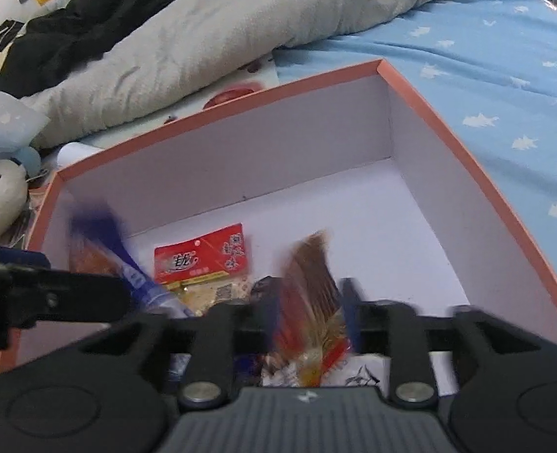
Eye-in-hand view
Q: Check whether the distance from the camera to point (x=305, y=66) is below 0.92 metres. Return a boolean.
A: True
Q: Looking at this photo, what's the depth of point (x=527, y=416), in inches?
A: Roughly 1.7 inches.
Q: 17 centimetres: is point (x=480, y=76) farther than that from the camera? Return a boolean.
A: True
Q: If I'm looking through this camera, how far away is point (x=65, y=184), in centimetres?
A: 32.8 centimetres or so.
